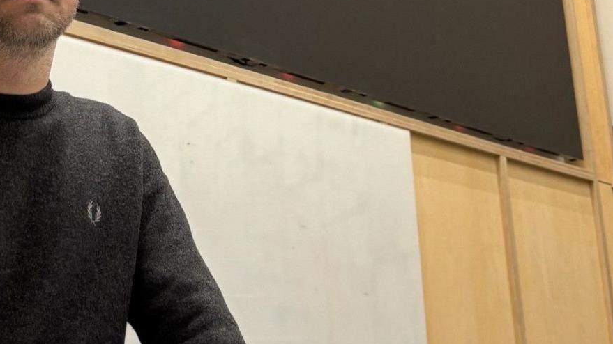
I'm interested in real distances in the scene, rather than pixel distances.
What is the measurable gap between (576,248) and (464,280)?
76cm

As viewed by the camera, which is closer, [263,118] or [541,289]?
[263,118]

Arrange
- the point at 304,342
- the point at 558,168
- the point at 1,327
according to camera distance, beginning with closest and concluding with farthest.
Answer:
the point at 1,327 < the point at 304,342 < the point at 558,168

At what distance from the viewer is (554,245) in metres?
4.22

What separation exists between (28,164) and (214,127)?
192 centimetres

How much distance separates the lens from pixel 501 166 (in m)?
4.06

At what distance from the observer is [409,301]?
3484 mm

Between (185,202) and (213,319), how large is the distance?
1801 millimetres

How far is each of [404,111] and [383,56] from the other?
22cm

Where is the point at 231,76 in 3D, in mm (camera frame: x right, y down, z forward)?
(-235, -296, 3160)

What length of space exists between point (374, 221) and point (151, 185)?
2277 mm

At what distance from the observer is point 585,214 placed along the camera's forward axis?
14.6ft

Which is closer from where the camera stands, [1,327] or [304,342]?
[1,327]

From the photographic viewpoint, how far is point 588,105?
4696 mm

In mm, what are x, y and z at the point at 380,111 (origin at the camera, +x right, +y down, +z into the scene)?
(263, -218, 3663)

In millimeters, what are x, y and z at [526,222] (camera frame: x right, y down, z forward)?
(883, 205, 4129)

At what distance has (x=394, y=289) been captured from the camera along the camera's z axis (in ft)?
11.3

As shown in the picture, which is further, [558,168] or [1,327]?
[558,168]

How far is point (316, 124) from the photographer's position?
336 centimetres

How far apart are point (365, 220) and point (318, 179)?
9.3 inches

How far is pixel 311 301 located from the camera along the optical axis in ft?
10.3

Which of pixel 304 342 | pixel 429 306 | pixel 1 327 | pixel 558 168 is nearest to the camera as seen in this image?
pixel 1 327

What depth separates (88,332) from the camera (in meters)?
1.06
